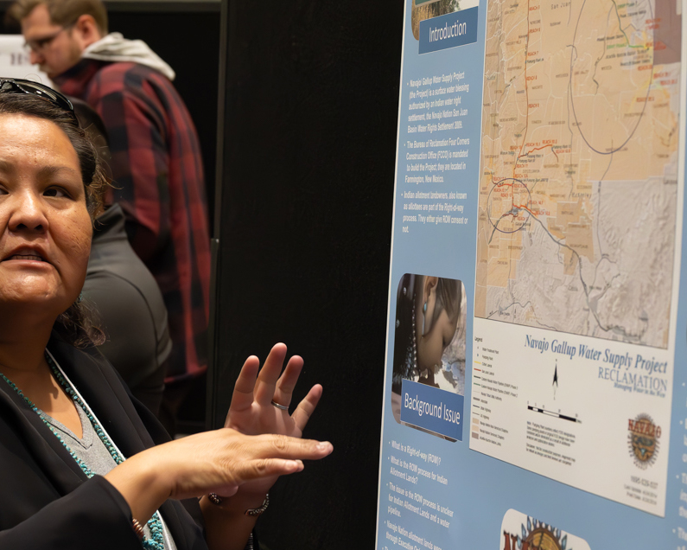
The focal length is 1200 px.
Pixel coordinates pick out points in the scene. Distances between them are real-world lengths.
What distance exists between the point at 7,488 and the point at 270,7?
111cm

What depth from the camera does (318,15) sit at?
2.02 meters

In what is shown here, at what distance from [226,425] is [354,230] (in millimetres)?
394

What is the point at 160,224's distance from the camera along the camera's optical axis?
11.8 ft

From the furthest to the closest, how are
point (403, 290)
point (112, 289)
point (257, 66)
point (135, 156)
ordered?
point (135, 156) → point (112, 289) → point (257, 66) → point (403, 290)

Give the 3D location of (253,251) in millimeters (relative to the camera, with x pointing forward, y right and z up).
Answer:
(2293, -173, 46)

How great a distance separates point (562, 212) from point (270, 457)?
49cm

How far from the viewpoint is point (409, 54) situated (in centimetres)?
169

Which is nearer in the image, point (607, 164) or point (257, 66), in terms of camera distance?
point (607, 164)

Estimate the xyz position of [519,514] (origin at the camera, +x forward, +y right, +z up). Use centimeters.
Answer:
(142, 20, -27)

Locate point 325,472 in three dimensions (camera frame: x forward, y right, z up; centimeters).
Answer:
(199, -3, -32)

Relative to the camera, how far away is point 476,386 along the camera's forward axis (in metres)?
1.51

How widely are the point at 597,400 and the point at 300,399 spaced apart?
95 cm

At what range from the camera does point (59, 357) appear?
1.80 meters

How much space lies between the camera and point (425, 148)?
165cm

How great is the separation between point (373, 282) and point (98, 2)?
2717 millimetres

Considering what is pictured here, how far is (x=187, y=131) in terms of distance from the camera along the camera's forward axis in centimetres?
381

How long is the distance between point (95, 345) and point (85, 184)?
0.32 meters

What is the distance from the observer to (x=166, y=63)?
4848 mm

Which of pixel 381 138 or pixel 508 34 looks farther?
pixel 381 138

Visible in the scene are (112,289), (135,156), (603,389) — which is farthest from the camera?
(135,156)

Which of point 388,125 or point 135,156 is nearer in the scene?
point 388,125

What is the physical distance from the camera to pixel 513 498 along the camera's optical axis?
4.71ft
